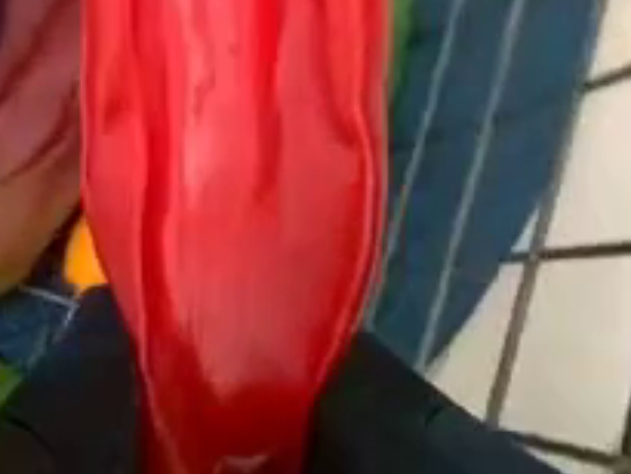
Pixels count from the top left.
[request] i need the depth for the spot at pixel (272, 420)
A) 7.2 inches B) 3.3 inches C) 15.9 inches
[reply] B) 3.3 inches
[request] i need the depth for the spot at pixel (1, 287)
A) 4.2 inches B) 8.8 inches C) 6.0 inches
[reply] B) 8.8 inches
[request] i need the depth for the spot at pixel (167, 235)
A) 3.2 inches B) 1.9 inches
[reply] A) 3.2 inches
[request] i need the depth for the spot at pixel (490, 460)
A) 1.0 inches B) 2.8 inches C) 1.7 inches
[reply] B) 2.8 inches
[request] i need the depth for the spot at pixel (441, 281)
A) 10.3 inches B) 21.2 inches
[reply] A) 10.3 inches
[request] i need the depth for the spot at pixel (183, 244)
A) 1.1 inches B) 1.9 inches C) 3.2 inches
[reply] C) 3.2 inches
